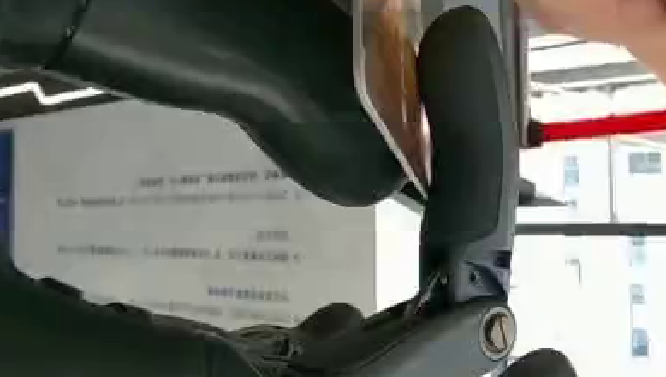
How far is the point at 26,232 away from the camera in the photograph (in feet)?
16.332

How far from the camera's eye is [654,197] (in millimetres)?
3459

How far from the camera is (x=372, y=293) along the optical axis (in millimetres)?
3425

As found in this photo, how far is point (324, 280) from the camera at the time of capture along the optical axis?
142.09 inches

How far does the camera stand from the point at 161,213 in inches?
169.44
